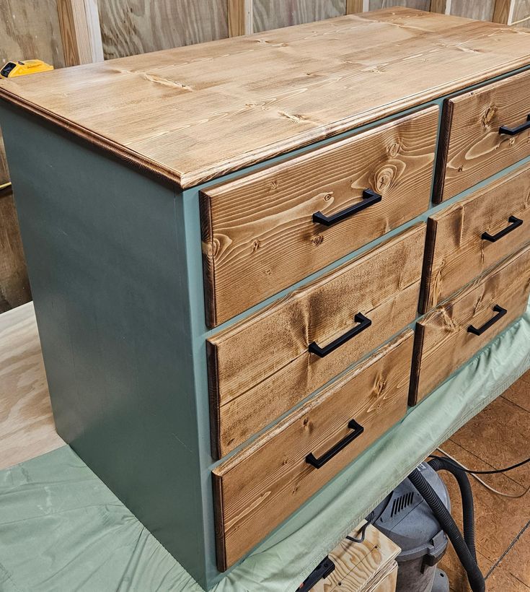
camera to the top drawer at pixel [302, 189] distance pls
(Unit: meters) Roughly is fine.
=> About 1.61m from the camera.
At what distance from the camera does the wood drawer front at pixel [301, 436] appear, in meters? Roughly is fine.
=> It's about 1.86m away.
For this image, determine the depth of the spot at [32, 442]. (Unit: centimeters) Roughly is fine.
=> Roughly 210cm.
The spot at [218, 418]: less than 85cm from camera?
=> No.
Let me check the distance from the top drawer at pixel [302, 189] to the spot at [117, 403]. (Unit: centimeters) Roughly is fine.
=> Close to 53cm.
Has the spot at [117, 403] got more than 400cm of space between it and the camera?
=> No.
